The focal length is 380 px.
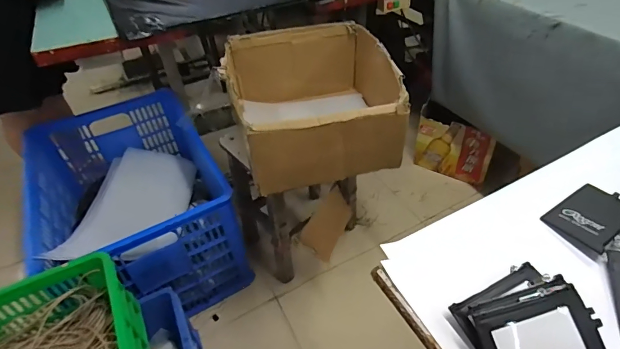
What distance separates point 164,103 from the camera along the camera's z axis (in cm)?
152.2

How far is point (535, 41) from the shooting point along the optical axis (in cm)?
98.5

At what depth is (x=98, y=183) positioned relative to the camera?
1394 millimetres

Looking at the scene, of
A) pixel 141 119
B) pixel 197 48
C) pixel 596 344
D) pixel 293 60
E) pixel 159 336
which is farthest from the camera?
pixel 197 48

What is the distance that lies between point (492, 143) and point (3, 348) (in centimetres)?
152.7

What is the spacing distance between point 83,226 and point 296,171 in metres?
0.704

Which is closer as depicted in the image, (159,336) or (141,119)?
(159,336)

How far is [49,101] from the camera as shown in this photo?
1.349m

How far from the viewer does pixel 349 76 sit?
4.161 ft

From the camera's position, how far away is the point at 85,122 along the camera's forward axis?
1.446 metres

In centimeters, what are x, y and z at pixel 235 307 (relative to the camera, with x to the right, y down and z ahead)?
(-23.6, 42.5, 127.1)

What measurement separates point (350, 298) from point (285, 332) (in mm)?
242

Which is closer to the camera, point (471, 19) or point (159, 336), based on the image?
point (159, 336)

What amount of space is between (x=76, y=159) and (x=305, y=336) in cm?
109.7

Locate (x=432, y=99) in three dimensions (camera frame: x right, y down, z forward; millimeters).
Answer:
(503, -307, 1518)

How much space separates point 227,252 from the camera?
46.15 inches

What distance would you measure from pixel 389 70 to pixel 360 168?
259 mm

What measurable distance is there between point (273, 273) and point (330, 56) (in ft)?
2.394

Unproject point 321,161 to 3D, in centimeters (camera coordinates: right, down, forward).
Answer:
(3.0, -3.2, 89.2)

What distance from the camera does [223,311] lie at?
1.255 meters

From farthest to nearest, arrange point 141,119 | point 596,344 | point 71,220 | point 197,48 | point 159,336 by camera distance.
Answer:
point 197,48 > point 141,119 > point 71,220 > point 159,336 > point 596,344

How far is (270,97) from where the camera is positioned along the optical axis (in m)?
1.286

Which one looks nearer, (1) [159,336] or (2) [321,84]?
(1) [159,336]
